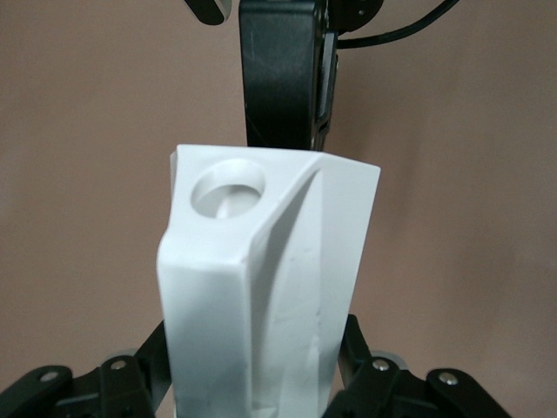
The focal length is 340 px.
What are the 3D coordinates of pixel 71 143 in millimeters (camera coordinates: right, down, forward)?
(-313, -104, 500)

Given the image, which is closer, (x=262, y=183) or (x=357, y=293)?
(x=262, y=183)

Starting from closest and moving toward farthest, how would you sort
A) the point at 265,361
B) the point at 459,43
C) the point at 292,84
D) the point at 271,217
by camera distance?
1. the point at 271,217
2. the point at 265,361
3. the point at 292,84
4. the point at 459,43

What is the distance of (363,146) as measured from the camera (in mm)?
482

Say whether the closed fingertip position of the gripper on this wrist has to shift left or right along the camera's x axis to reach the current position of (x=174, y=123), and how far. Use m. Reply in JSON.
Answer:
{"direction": "left", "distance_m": 0.146}

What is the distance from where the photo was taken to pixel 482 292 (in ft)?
1.593

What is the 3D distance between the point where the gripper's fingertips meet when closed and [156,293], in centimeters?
38.9

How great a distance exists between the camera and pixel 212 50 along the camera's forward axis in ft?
1.593

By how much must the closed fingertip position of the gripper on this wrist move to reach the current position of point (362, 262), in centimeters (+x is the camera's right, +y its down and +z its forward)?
(12.8, 1.0, 32.5)

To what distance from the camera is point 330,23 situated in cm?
17.4

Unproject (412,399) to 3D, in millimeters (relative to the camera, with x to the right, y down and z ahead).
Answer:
(40, 57, 102)

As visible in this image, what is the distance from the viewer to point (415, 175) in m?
0.481

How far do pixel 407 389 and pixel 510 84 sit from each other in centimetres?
51.9

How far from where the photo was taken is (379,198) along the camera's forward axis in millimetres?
485

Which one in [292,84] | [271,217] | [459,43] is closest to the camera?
[271,217]

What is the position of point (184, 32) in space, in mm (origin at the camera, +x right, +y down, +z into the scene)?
(-140, -261, 486)

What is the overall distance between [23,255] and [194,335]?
0.559 m

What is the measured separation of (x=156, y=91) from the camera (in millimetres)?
491

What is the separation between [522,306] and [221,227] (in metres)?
0.554

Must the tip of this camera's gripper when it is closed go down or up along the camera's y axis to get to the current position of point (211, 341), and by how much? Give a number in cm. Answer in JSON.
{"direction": "up", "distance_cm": 2.6}

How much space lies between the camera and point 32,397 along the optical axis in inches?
3.66

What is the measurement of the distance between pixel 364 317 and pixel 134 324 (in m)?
0.345

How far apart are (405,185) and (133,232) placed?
0.405 m

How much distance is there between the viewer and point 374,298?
0.492 m

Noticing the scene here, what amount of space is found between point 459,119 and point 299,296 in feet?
1.528

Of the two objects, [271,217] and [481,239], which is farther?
[481,239]
